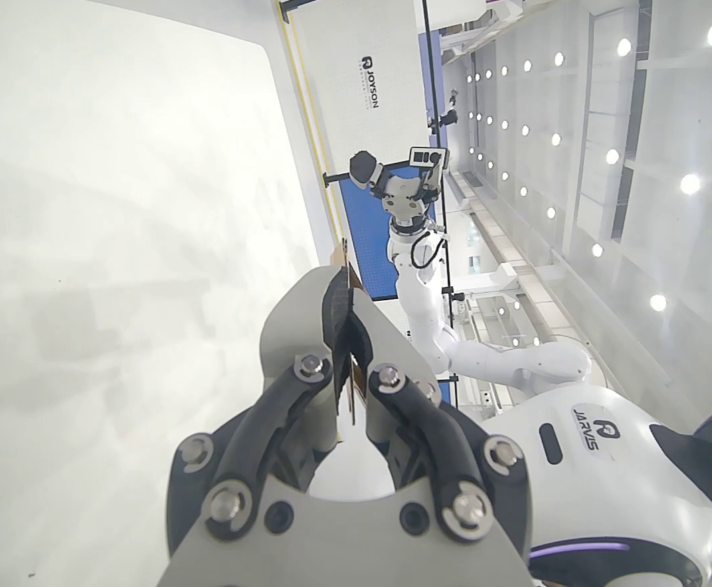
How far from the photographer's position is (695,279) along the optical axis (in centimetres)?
369.3

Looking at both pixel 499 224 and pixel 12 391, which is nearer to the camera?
pixel 12 391

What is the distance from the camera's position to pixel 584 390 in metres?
0.53

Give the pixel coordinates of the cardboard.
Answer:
(350, 271)

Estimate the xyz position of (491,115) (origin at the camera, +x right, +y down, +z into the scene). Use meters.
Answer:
(3.066, -4.022, 7.075)

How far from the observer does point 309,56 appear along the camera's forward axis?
8.936 feet

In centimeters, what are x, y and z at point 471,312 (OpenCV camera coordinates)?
(229.9, 37.8, 637.2)

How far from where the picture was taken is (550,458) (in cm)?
45.9

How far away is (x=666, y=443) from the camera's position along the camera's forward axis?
43.6 centimetres

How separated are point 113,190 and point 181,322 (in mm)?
149

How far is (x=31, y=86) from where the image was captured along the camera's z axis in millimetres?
207

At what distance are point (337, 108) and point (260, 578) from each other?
3.36 meters

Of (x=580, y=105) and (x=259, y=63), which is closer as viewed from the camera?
(x=259, y=63)

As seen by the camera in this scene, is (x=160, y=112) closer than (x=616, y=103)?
Yes

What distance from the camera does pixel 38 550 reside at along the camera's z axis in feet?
0.58

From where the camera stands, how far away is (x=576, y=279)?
5.54 meters

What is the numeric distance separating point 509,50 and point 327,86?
19.363 ft

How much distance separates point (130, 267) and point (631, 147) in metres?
6.24
